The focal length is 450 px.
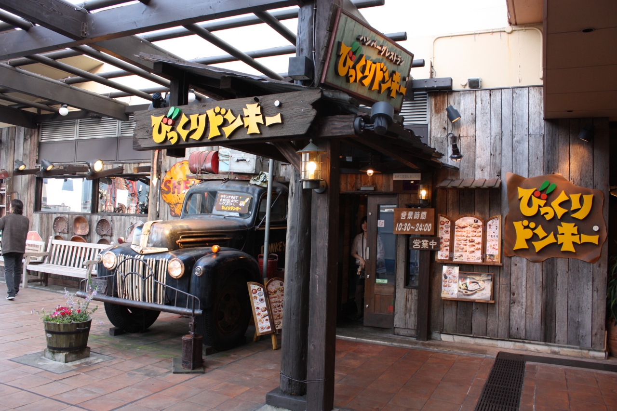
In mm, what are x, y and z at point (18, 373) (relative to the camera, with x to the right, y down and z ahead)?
(-2951, 1707, 4598)

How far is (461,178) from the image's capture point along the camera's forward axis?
20.9 feet

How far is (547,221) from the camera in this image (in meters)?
5.98

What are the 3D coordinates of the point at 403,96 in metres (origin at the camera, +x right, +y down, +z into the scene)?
(1.16, -1.33, 5.50)

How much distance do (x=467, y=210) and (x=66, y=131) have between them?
350 inches

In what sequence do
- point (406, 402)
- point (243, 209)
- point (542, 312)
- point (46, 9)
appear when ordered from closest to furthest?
point (406, 402) → point (46, 9) → point (542, 312) → point (243, 209)

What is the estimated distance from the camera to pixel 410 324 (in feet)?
21.7

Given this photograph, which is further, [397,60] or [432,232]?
[432,232]

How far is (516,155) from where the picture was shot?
622 cm

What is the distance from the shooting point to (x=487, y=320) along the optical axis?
625 centimetres

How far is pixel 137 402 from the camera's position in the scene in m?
4.05

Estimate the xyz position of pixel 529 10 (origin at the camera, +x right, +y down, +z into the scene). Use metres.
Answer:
(2.95, -2.61, 6.04)

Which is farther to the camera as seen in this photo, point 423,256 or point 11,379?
point 423,256

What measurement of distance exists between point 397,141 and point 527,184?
277cm

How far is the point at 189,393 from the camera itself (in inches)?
169

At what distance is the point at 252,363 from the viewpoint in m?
5.32

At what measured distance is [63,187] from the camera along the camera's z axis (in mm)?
10266

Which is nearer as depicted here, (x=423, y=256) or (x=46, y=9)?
(x=46, y=9)

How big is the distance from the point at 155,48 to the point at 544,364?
6730 millimetres

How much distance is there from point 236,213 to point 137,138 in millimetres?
2749

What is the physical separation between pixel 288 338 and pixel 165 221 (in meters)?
2.68

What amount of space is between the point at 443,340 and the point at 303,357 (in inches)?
119

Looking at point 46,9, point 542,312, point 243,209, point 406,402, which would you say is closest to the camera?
point 406,402
